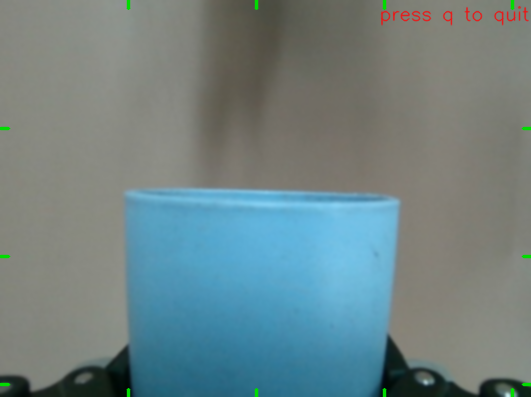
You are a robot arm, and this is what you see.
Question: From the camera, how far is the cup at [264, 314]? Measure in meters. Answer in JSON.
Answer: {"estimate_m": 0.089}

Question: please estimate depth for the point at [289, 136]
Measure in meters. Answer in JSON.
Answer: {"estimate_m": 0.459}

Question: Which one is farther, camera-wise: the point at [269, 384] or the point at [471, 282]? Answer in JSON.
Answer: {"estimate": "point at [471, 282]"}

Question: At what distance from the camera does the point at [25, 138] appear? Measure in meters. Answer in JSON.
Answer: {"estimate_m": 0.425}

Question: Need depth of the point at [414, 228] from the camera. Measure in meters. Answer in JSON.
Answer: {"estimate_m": 0.480}

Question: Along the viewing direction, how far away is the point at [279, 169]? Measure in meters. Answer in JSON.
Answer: {"estimate_m": 0.459}

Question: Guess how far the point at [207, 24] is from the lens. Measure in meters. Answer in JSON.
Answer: {"estimate_m": 0.447}

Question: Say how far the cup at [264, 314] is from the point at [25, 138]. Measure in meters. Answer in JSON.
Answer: {"estimate_m": 0.424}

